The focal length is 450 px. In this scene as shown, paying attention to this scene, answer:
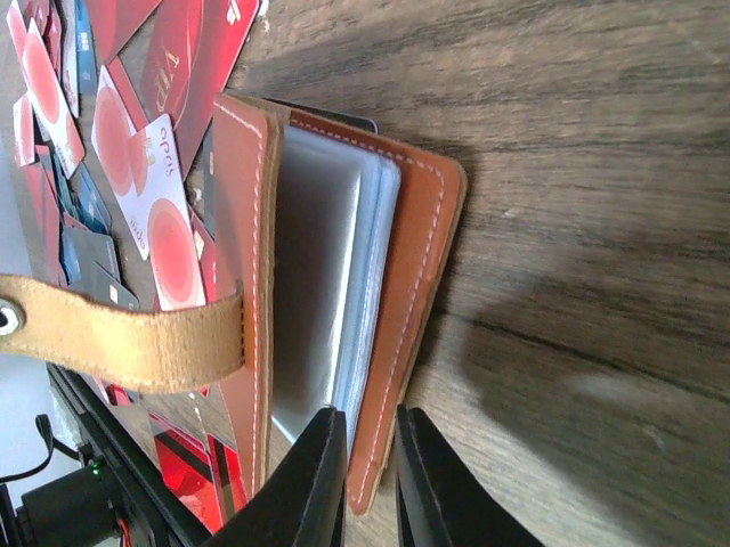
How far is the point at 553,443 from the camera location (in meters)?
0.090

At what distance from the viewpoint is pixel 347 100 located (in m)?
0.110

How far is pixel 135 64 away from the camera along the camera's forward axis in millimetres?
194

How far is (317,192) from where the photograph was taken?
3.97 inches

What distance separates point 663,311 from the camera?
0.071 metres

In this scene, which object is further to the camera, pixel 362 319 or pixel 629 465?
pixel 362 319

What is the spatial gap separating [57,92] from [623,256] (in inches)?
12.95

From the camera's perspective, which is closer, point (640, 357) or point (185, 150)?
point (640, 357)

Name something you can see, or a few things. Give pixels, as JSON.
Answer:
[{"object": "clear inner sleeves", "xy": [343, 285]}]

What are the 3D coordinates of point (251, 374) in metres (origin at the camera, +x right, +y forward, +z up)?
(-0.026, 0.105, -0.024)

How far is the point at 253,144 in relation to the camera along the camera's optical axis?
0.083 m

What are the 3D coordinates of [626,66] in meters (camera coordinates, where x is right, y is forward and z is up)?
(0.041, 0.068, 0.032)

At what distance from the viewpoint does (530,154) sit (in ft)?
0.266

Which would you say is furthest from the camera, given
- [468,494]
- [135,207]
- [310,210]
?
[135,207]

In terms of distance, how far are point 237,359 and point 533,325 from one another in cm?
6.6

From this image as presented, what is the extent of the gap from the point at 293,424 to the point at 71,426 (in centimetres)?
47.1

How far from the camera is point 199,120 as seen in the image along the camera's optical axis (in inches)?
6.43

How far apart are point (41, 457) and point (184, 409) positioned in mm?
546
